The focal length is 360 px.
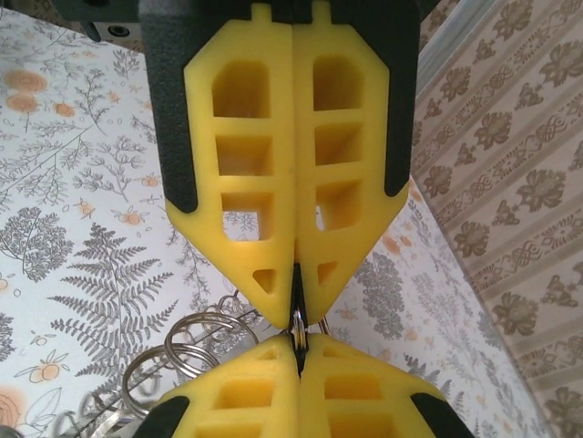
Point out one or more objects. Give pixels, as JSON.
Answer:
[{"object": "keyring", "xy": [175, 359]}]

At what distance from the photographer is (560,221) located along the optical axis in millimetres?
514

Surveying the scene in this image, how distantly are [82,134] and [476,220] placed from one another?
0.62 meters

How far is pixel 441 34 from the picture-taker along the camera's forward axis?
2.310 ft

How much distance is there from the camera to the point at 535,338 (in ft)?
1.71

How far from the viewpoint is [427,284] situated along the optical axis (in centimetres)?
52.8

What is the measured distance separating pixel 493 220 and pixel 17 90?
69.9 centimetres

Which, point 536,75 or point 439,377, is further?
point 536,75

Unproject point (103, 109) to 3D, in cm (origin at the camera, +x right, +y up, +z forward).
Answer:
(-23.7, 13.5, 43.8)

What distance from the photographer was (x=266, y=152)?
0.245 ft

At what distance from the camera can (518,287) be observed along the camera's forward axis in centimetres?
55.1

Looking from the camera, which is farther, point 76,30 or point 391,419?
point 76,30

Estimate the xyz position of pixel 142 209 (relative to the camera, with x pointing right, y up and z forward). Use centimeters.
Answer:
(-16.1, 1.0, 37.7)

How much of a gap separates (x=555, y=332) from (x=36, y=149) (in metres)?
0.69

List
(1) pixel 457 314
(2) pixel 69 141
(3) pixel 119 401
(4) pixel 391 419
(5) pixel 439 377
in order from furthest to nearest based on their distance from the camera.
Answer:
(1) pixel 457 314, (5) pixel 439 377, (2) pixel 69 141, (3) pixel 119 401, (4) pixel 391 419

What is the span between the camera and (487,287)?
0.59 meters

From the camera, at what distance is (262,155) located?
0.08 metres

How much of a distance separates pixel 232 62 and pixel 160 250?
323 millimetres
